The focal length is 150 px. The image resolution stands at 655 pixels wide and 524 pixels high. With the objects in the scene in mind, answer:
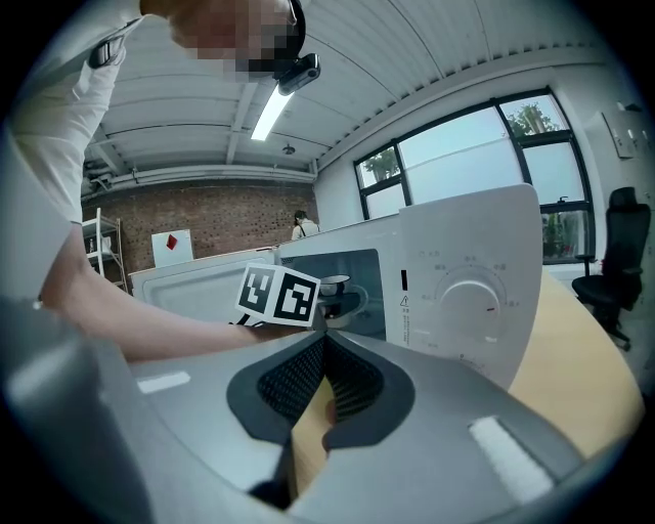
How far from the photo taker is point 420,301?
11.8cm

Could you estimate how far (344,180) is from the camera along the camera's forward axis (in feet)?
9.291

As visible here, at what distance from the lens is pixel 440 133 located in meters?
1.545

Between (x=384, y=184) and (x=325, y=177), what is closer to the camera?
(x=384, y=184)

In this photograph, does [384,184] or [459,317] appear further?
[384,184]

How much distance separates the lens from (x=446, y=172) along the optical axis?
5.493 feet

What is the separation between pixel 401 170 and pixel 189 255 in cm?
326.6

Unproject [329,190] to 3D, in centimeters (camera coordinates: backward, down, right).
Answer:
(-315.4, -149.3, 0.0)

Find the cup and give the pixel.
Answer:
(330, 291)

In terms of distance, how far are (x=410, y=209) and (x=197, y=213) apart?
120.61 inches

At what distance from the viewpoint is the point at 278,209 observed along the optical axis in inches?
117.28

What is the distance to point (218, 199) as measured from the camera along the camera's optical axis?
2.261m

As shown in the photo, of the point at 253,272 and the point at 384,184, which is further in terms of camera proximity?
the point at 384,184

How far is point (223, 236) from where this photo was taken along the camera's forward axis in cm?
233.9

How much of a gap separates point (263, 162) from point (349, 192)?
1.835 m

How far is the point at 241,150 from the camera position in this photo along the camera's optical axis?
2119mm

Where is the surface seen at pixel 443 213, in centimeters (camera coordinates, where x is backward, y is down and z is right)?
(-9.2, -3.3, 8.1)

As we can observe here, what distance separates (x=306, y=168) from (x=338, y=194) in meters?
1.079
